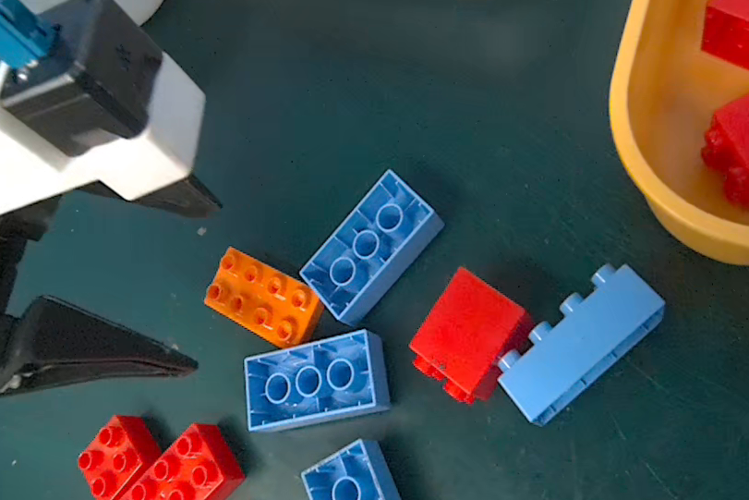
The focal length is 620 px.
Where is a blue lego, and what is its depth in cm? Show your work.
Location: (607, 322)
Opposite edges: (512, 401), (644, 282)
Apparent size = sqrt((644 - 512)**2 + (401 - 282)**2) = 178 px
Actual size ~ 6.4 cm
Distance from the camera = focal length * actual size / apparent size = 620 * 6.4 / 178 = 22.3 cm
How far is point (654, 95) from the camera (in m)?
0.250
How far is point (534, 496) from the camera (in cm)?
25.6
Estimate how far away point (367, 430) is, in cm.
29.2
